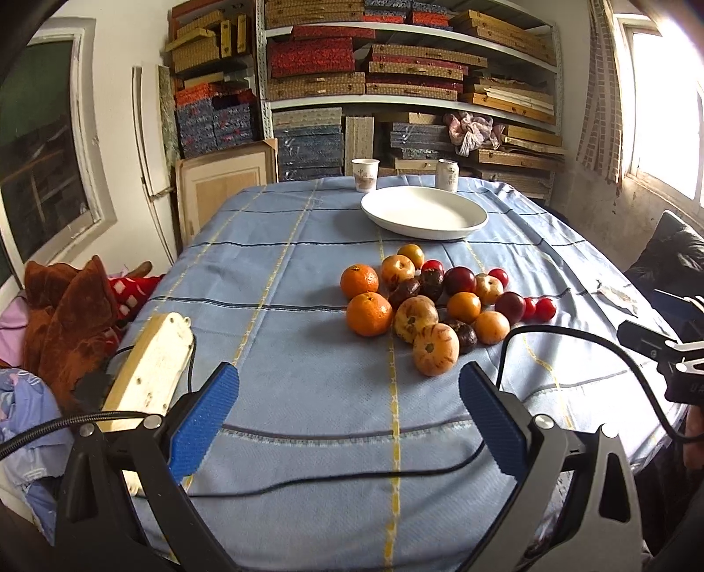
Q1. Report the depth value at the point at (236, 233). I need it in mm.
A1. around 497 millimeters

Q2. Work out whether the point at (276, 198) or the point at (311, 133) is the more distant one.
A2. the point at (311, 133)

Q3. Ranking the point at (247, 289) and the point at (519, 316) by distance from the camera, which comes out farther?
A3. the point at (247, 289)

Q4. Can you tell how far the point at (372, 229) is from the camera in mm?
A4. around 492 millimeters

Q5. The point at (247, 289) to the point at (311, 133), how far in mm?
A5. around 1328 millimeters

